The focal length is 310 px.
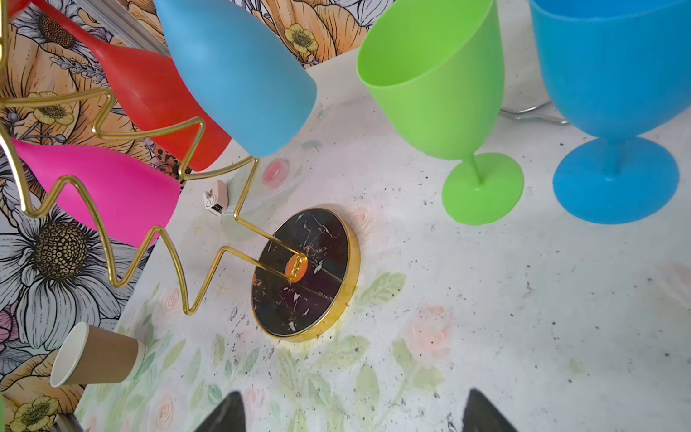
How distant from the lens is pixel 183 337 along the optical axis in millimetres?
469

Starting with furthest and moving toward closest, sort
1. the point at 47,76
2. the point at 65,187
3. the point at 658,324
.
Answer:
the point at 47,76
the point at 65,187
the point at 658,324

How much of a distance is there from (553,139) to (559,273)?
0.120m

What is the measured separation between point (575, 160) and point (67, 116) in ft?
2.759

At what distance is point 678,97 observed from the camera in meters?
0.133

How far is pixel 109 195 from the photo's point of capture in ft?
0.968

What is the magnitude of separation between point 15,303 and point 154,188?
494 mm

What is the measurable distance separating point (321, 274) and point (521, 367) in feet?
0.668

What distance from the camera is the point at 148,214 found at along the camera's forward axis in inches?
12.27

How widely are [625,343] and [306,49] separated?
2.081ft

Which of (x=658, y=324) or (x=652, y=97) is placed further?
(x=658, y=324)

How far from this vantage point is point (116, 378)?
0.480 meters

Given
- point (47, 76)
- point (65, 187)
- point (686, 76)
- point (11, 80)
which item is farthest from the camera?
point (47, 76)

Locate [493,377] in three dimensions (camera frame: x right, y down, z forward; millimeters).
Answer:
(112, 115, 220)

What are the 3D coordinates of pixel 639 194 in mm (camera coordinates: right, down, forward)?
(216, -14, 219)

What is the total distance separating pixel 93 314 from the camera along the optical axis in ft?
2.104

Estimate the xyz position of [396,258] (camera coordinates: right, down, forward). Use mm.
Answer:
(54, 43, 315)

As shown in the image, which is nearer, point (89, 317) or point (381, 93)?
point (381, 93)

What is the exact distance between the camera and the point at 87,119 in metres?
0.652

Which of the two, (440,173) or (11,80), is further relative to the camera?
(11,80)

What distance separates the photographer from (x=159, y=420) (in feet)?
1.368

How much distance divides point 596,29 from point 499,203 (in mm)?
173

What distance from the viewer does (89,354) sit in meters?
0.443
